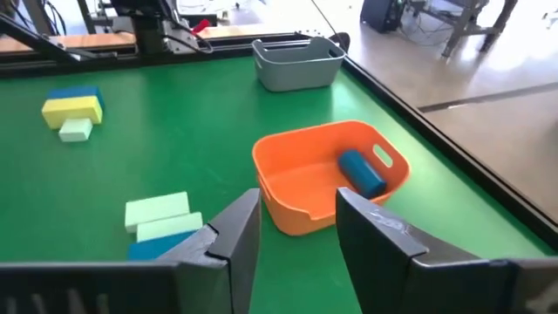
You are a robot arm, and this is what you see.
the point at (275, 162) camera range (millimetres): 330
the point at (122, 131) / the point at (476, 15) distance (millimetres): 3532
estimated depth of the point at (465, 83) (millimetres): 2464
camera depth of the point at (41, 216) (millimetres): 281
